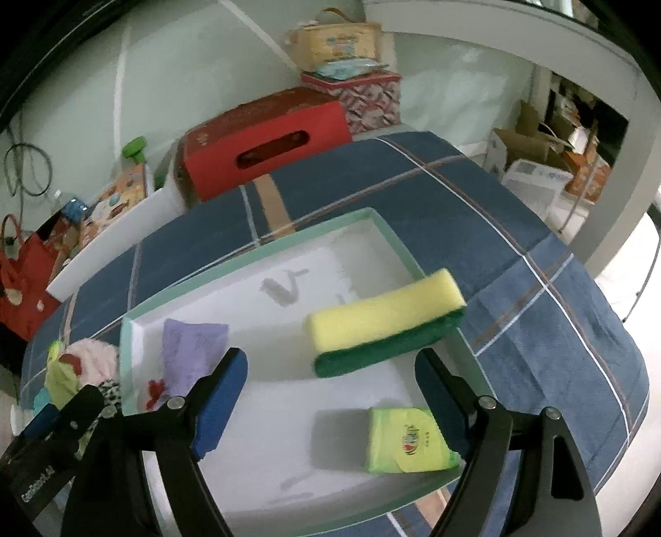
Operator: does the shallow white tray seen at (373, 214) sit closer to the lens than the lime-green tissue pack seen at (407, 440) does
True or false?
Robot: false
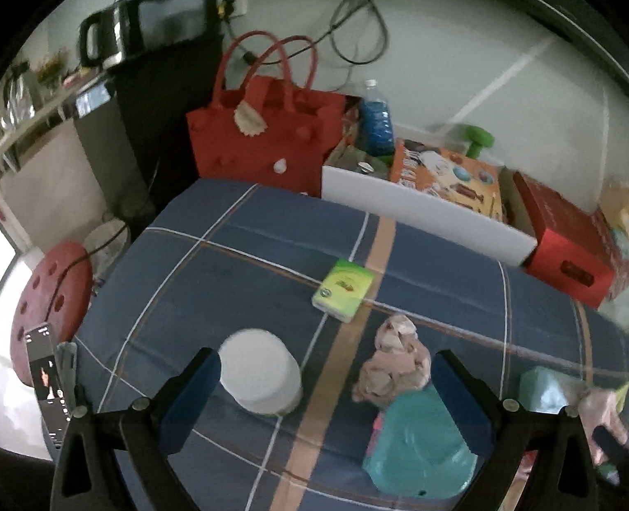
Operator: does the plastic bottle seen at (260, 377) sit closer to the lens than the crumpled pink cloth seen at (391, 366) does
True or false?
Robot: true
